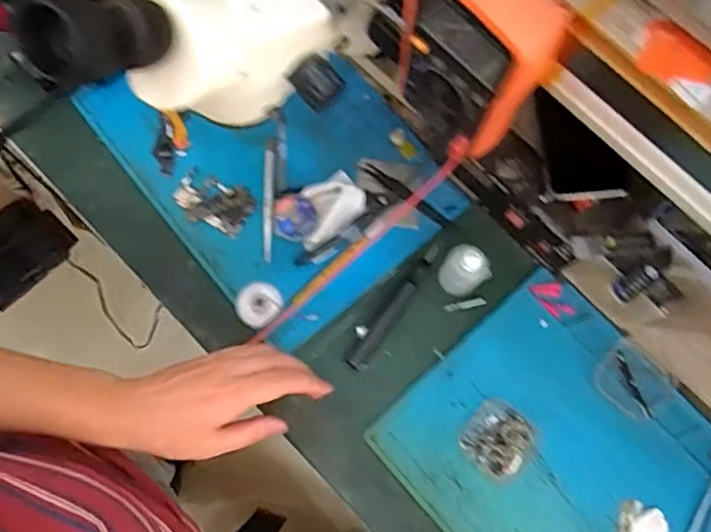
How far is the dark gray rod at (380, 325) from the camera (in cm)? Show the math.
Opposite edges: (410, 280), (350, 366)
Real size ≈ 10.0 cm
Size in pixels = sqrt((410 - 350)^2 + (366 - 280)^2) = 105 px
Focal length ≈ 620 px
Depth = focal length * real size / size in pixels = 620 * 10.0 / 105 = 59.0 cm
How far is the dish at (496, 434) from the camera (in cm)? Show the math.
Opposite edges: (471, 416), (527, 460)
Real size ≈ 6.5 cm
Size in pixels = sqrt((527 - 471)^2 + (460 - 416)^2) = 71 px
Depth = focal length * real size / size in pixels = 620 * 6.5 / 71 = 56.8 cm
